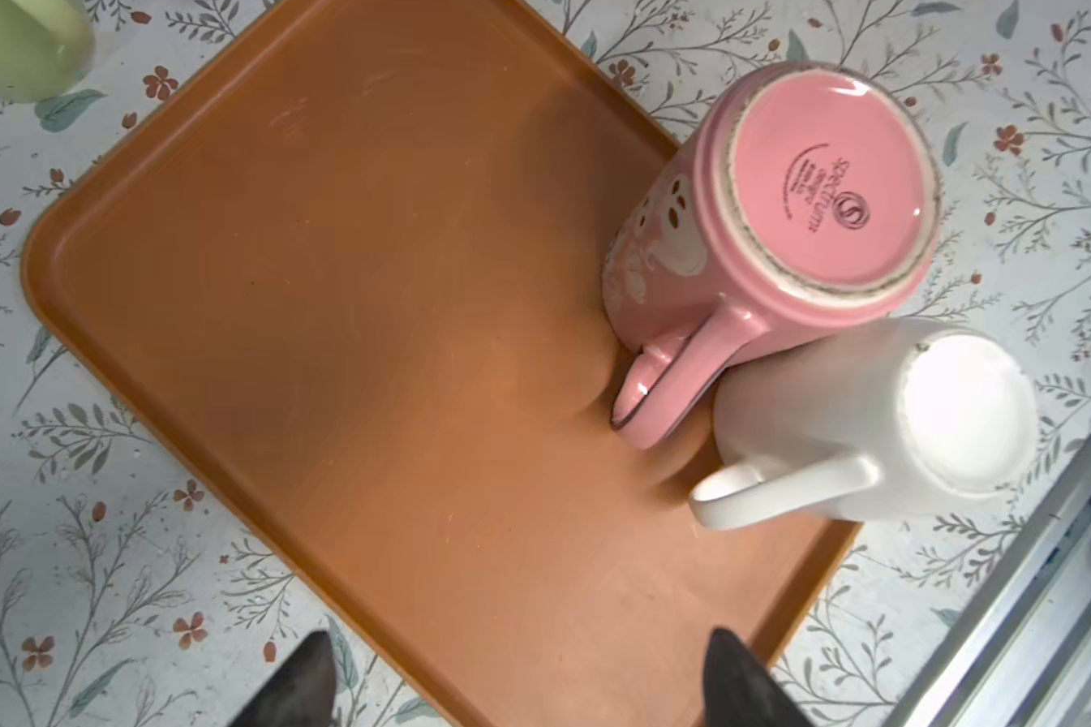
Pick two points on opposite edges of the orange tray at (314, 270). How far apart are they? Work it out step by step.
Real size ≈ 38.3 cm
Edge pixels: (196, 76), (781, 646)
Size in the image = √((781 - 196)² + (646 - 76)²) = 817 px
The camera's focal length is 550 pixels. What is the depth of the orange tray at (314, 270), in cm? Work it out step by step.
Depth = focal length · real size / size in the image = 550 · 38.3 / 817 = 25.8 cm
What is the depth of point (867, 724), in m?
0.267
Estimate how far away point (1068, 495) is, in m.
0.296
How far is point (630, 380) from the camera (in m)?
0.257
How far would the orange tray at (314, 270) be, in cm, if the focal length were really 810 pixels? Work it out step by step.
Depth = focal length · real size / size in the image = 810 · 38.3 / 817 = 38.0 cm
